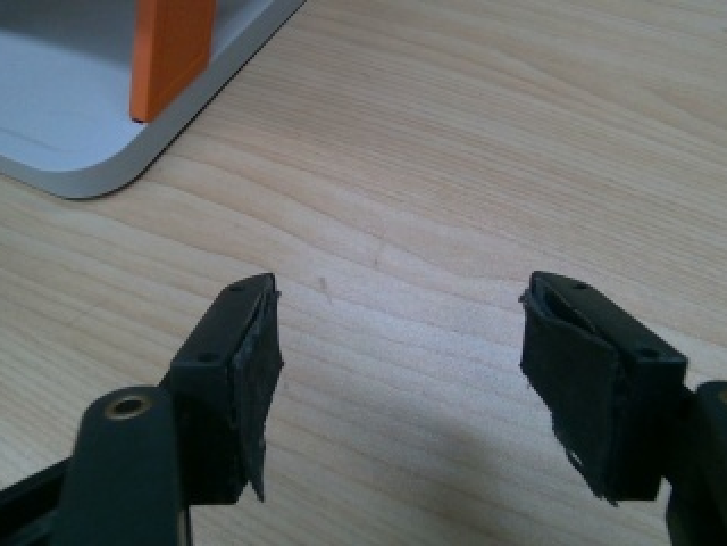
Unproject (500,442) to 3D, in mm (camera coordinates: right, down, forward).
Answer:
(35, 43, 125)

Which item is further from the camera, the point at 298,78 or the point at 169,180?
the point at 298,78

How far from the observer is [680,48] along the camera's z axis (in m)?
0.21

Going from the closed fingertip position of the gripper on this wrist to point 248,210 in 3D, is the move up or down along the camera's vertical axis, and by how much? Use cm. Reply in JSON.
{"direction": "up", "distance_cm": 2.7}

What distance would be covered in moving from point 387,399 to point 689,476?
7.6cm

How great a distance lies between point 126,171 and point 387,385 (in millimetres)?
113

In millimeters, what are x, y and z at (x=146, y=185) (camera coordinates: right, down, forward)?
(-75, -30, 171)

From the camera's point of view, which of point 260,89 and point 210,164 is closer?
point 210,164

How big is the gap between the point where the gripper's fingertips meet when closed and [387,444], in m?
0.04

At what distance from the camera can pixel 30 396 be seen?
0.430 ft

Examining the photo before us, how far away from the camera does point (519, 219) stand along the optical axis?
6.39 inches

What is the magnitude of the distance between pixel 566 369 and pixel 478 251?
0.08 meters

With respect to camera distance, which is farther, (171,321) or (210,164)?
(210,164)

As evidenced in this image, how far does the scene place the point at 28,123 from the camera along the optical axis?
169mm

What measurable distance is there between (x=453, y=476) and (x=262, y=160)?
0.12 m

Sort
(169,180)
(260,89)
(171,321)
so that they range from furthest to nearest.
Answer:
(260,89) > (169,180) > (171,321)

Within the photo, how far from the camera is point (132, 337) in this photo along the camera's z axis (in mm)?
140

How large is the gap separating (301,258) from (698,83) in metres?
0.18

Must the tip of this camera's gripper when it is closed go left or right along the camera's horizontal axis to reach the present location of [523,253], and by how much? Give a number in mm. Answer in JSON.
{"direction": "right", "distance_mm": 42}

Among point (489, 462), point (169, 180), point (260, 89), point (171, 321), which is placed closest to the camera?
point (489, 462)

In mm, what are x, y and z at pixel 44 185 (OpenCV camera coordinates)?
(-107, -29, 164)

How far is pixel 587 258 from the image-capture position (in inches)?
6.08

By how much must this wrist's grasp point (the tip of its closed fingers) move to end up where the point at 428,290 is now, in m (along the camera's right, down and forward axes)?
(0.011, -0.001, 0.036)

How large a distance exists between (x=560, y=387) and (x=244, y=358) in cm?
5.3

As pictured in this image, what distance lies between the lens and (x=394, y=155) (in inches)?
7.00

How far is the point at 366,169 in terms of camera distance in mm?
174

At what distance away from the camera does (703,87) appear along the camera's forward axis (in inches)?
7.76
